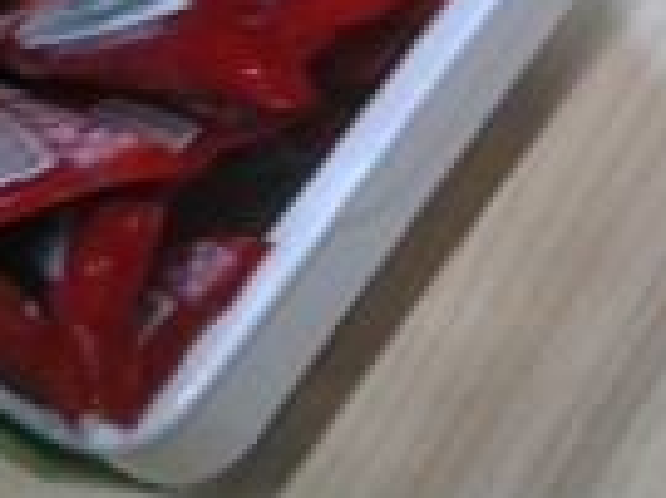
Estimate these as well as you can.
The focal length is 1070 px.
Pixel (x=624, y=106) nearer to the lens than the white tray at pixel (x=471, y=61)? No.
Pixel (x=574, y=273) nearer to the lens than pixel (x=101, y=179)? No.
Pixel (x=2, y=244) nearer to the lens than pixel (x=308, y=461)? Yes.
Pixel (x=594, y=322) nearer to the lens than pixel (x=328, y=273)? No.
Measure the straight-line distance from the white tray at pixel (x=471, y=61) to pixel (x=624, y=106). 0.07 metres.
